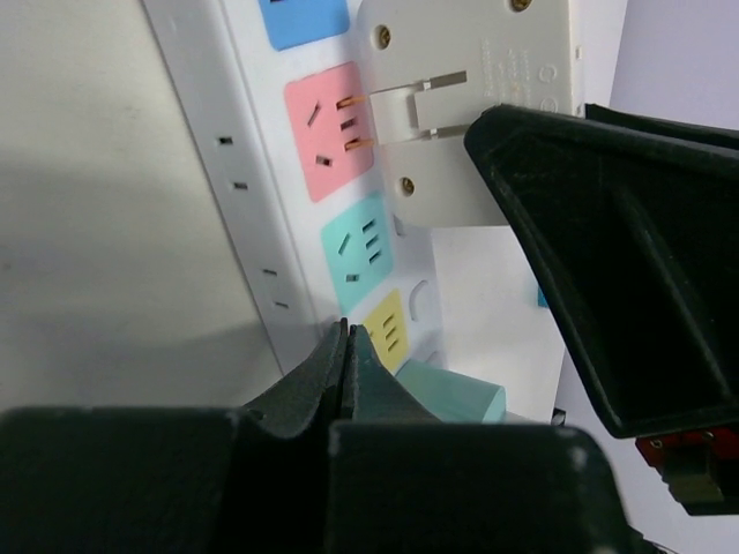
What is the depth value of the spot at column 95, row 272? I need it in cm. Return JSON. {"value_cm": 11.6}
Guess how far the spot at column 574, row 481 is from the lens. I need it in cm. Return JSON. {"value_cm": 3.0}
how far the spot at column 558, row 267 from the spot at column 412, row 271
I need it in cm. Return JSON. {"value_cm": 8.6}
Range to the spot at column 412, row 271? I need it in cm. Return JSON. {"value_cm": 19.0}
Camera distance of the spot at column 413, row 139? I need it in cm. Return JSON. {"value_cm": 13.5}
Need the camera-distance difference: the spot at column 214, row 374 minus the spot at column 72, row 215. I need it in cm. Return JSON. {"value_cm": 4.2}
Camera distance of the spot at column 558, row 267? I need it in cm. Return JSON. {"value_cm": 10.9}
